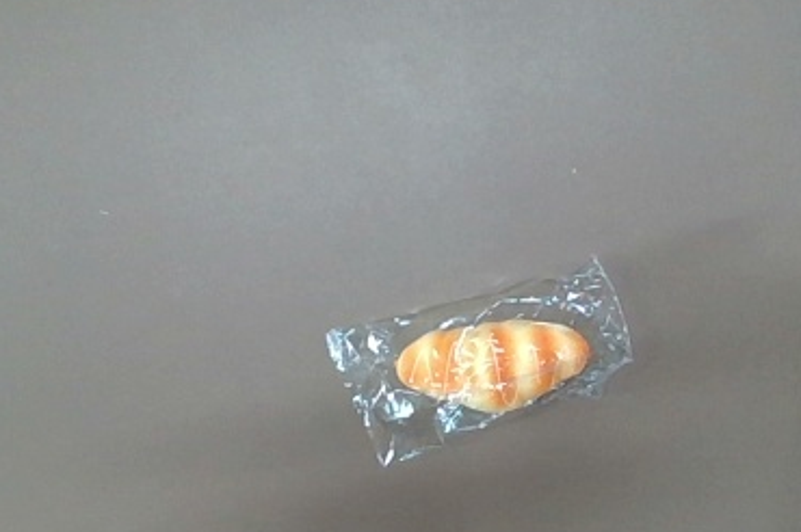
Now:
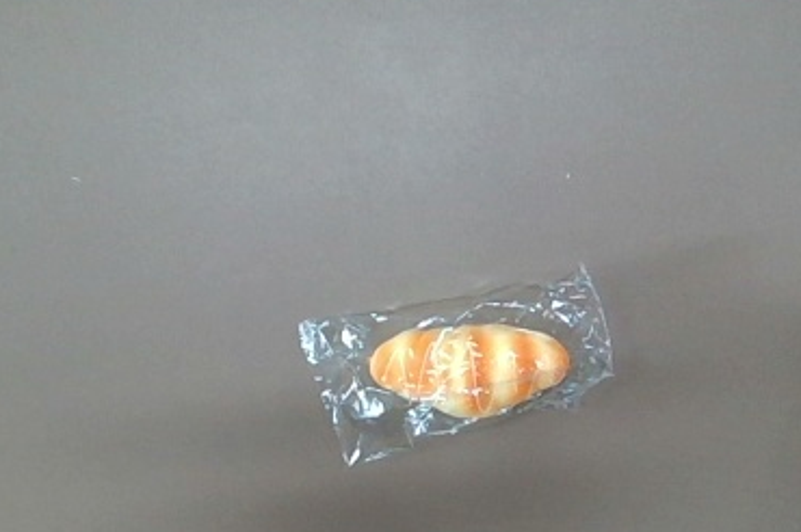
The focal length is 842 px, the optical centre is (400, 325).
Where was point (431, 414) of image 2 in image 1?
[460, 410]
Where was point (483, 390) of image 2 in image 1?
[507, 384]
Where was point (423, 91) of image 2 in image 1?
[428, 101]
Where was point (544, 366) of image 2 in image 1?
[564, 357]
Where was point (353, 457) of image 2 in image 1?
[388, 457]
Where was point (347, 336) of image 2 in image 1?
[373, 342]
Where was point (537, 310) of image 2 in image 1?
[554, 303]
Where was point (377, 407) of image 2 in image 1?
[407, 408]
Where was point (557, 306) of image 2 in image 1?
[573, 297]
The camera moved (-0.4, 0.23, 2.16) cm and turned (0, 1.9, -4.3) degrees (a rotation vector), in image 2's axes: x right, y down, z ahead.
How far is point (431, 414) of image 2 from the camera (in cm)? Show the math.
In image 1: (460, 410)
Lens distortion: small
Corrected for the turn = (460, 410) rotated by (0, -1.9, 4.3) degrees = (425, 413)
Parallax in x = 425 - 431 = -6 px, too small to triangulate
Depth by eye ≈ 57.0 cm
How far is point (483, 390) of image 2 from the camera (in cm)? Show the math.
In image 1: (507, 384)
Lens distortion: small
Corrected for the turn = (507, 384) rotated by (0, -1.9, 4.3) degrees = (474, 391)
Parallax in x = 474 - 483 = -9 px, too small to triangulate
Depth by eye ≈ 54.2 cm
